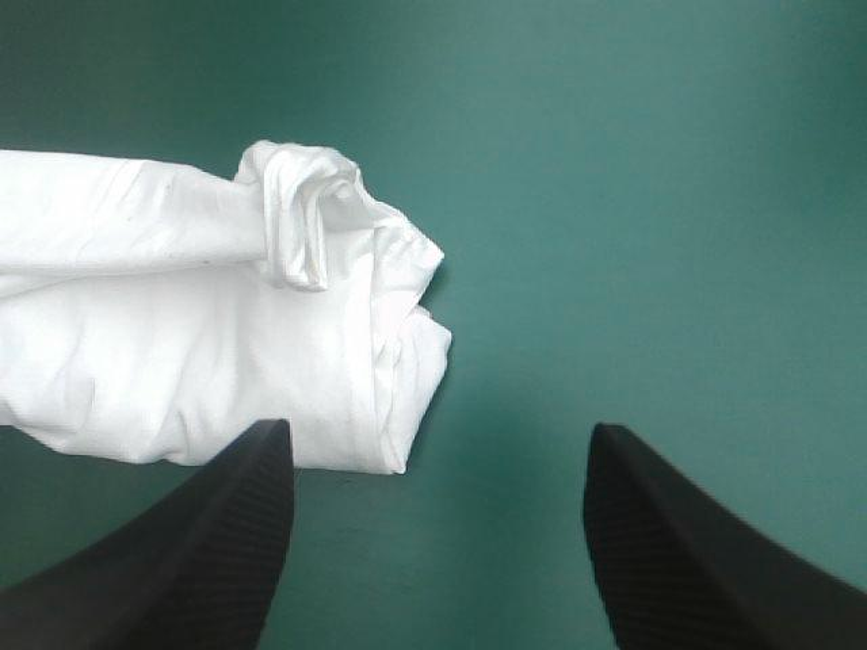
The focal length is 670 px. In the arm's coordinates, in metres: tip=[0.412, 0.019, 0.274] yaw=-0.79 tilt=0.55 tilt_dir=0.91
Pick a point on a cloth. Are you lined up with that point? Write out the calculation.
Cloth: pixel (182, 304)
Spot straight below the gripper: (464, 440)
Error right in the image ≈ -0.138 m
Error up in the image ≈ 0.062 m
Image right, in the arm's axes = (cos(yaw), sin(yaw)) = (cos(-0.79), sin(-0.79)) = (0.704, -0.710)
Image up, in the arm's axes = (-sin(yaw), cos(yaw)) = (0.710, 0.704)
Move = error right × image right + error up × image up = -0.138 × (0.704, -0.710) + 0.062 × (0.710, 0.704) = (-0.053, 0.142) m
Goal = tip + move = (0.412, 0.019) + (-0.053, 0.142) = (0.359, 0.161) m
Length of the move = √((-0.053)² + 0.142²) = 0.152 m
Lined up (within 0.02 m)? 0.152 ≥ 0.02, so no
